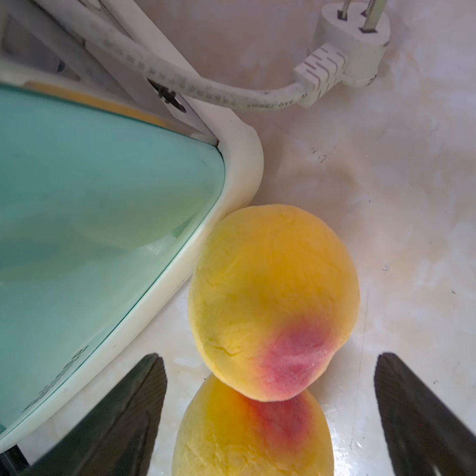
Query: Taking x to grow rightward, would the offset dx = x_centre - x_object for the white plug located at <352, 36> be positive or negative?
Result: negative
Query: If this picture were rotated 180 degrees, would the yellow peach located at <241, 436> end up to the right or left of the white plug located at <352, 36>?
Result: right
